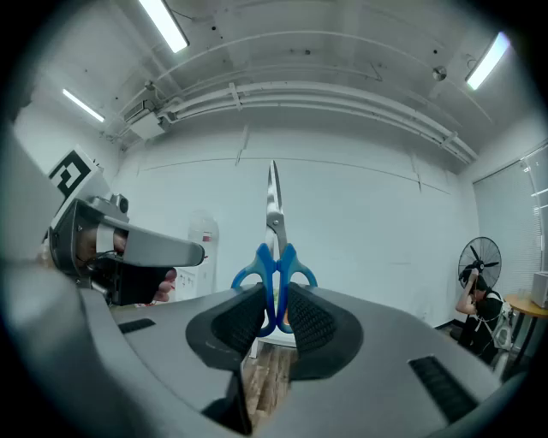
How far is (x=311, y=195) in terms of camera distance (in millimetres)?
1334

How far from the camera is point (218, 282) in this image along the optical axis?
1260 millimetres

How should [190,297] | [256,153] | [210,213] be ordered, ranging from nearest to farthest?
[190,297]
[210,213]
[256,153]

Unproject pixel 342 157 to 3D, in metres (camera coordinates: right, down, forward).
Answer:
(0.802, -0.739, 1.375)

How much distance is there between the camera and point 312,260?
1208mm

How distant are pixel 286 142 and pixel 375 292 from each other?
2006 millimetres

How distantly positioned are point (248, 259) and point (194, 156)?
164.8 cm

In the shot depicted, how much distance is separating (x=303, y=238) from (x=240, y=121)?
1.920 metres

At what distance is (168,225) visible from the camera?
57.52 inches

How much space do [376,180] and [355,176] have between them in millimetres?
275

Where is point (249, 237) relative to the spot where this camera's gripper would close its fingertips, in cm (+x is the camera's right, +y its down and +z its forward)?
(-26.2, 13.8, 121.4)

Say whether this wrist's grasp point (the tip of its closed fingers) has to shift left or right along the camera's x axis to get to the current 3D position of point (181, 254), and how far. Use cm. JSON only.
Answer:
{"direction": "left", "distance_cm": 8.2}

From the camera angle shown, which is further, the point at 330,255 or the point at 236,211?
the point at 236,211

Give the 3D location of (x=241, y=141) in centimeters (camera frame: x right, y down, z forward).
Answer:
(-45.3, -104.7, 156.6)

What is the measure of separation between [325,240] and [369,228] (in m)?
0.503

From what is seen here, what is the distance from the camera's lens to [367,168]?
1.314 m

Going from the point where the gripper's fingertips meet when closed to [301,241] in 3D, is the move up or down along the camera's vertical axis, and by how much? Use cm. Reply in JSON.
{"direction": "down", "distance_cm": 17.2}

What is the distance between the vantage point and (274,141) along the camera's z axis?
1.517 meters

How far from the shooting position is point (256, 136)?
1565 millimetres

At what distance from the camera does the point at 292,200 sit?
52.96 inches

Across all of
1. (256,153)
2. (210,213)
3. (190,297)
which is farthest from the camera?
(256,153)

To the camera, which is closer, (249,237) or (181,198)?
(249,237)

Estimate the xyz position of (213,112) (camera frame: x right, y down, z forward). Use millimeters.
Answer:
(-1103, -1905, 1793)

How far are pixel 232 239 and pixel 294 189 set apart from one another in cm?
85.7

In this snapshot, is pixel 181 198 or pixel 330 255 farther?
pixel 181 198

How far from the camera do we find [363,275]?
1.103 m

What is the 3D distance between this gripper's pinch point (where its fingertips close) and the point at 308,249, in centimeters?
120.4
